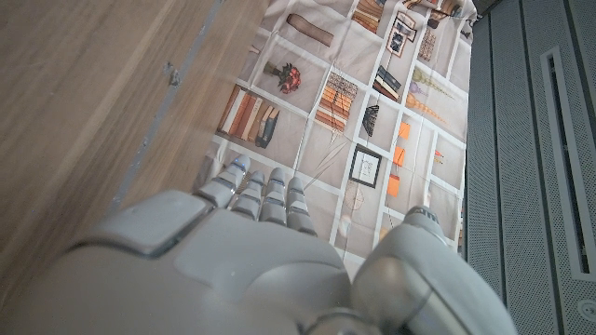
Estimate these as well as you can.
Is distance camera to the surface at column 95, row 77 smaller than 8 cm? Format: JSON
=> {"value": false}
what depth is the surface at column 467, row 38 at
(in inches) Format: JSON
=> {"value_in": 36.4}
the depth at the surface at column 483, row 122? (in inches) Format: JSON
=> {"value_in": 57.2}
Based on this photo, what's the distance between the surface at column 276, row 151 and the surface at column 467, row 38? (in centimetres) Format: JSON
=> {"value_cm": 101.9}
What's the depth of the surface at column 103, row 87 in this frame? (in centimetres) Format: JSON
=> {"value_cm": 16.1}
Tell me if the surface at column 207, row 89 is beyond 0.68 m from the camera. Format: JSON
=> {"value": false}
